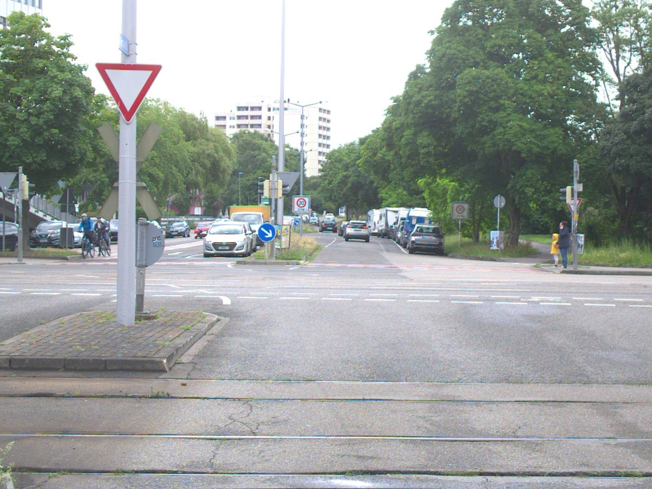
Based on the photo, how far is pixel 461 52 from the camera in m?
66.2

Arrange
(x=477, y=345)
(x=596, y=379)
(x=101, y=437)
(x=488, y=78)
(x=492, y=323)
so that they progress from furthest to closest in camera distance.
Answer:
1. (x=488, y=78)
2. (x=492, y=323)
3. (x=477, y=345)
4. (x=596, y=379)
5. (x=101, y=437)

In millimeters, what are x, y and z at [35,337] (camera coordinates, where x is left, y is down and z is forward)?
(3248, 1030, 15591)

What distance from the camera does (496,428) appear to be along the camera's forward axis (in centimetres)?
1042

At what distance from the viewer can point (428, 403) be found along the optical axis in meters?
11.8

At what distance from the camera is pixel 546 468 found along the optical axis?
879 centimetres

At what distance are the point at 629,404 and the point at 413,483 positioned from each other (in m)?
4.49

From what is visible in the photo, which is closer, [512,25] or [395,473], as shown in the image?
[395,473]

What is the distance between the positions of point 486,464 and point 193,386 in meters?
4.31

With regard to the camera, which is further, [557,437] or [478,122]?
[478,122]

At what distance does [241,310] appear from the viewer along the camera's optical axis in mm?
20246

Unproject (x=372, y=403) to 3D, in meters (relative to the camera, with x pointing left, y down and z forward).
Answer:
(-0.39, 1.33, 11.76)

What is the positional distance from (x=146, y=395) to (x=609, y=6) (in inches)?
2475

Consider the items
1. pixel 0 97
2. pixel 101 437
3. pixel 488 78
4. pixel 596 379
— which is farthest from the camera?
pixel 488 78

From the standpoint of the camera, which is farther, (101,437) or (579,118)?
(579,118)

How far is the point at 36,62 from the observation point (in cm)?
5316

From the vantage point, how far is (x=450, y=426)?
10.5 metres

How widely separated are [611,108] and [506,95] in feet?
16.7

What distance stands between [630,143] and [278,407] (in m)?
51.8

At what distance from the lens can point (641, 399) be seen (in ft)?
40.2

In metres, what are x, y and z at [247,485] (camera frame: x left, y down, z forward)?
(0.45, 1.38, 8.02)

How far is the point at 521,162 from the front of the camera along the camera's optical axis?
6864 cm

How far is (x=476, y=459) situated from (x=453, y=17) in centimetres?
6147
